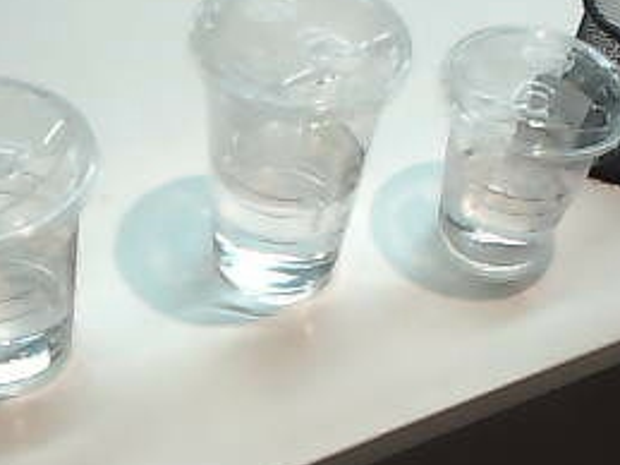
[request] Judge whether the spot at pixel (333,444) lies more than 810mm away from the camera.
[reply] No
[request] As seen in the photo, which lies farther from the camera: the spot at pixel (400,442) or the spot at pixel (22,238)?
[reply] spot at pixel (400,442)
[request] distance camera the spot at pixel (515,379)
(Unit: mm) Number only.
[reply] 540
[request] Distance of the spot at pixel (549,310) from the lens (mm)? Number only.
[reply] 572
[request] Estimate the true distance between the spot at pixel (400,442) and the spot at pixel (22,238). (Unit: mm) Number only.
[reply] 209
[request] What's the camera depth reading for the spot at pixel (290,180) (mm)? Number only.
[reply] 482
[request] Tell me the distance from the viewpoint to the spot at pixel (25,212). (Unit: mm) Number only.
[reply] 421
